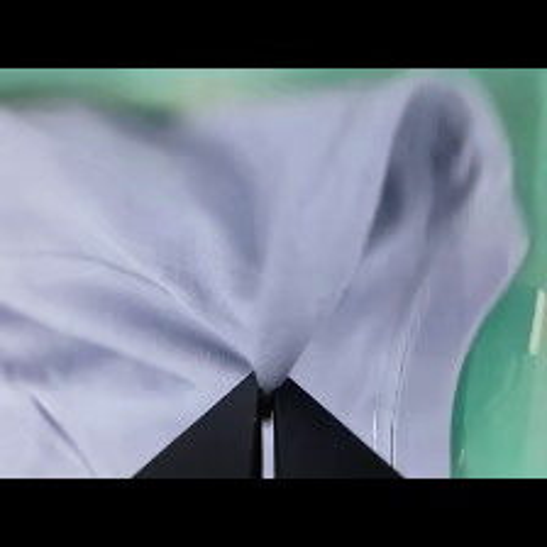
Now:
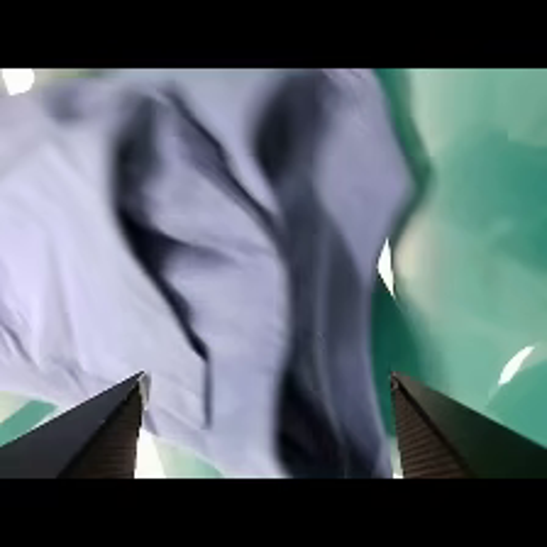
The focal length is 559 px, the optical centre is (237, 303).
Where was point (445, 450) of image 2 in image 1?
on the gripper
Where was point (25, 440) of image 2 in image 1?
on the gripper
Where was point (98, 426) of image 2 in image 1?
on the gripper
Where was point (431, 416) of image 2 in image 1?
on the gripper
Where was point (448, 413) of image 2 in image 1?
on the gripper
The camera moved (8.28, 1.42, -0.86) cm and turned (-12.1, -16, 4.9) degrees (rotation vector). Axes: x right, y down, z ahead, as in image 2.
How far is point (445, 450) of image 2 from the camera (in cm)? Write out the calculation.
Same point in image 1: it moves with the camera, so can't triangulate
Depth ≈ 13.8 cm
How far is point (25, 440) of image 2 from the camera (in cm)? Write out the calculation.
Same point in image 1: it moves with the camera, so can't triangulate
Depth ≈ 11.7 cm
